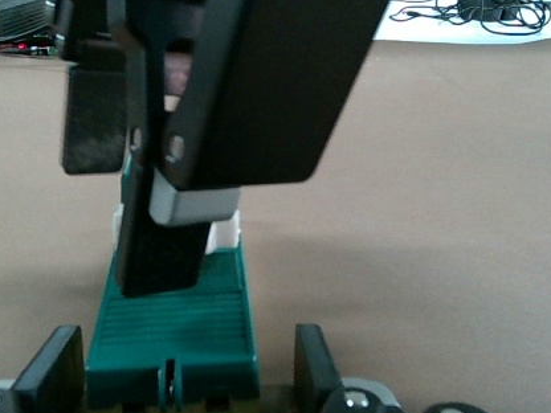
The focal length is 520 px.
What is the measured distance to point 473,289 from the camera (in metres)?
0.206

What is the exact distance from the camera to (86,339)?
17.7cm

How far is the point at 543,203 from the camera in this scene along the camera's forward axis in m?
0.269

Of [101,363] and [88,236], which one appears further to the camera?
[88,236]

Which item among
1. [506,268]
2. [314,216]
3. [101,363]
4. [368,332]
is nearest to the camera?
[101,363]

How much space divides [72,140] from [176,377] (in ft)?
0.320

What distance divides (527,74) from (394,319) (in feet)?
1.344

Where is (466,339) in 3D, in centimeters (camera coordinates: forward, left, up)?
(18.1, -6.4, -4.5)

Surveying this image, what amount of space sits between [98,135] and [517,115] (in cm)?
32.7

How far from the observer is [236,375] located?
13.2 centimetres

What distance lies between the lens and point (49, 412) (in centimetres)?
12.4

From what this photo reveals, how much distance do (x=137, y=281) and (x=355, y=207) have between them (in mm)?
150

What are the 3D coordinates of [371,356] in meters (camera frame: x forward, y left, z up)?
(0.173, -0.031, -0.049)

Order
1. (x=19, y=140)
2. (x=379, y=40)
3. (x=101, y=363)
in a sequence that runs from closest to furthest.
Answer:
(x=101, y=363) → (x=19, y=140) → (x=379, y=40)

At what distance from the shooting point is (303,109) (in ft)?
0.343

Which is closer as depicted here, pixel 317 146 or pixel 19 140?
pixel 317 146

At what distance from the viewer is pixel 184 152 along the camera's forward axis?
0.104 metres

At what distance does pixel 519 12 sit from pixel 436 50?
0.374m

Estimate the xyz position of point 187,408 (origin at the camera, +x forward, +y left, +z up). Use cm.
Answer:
(13.4, 2.3, -5.2)

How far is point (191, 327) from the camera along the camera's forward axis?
141 millimetres

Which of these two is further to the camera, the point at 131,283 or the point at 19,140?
the point at 19,140

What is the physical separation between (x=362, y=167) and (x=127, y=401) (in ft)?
0.694

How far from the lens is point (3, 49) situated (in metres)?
0.601
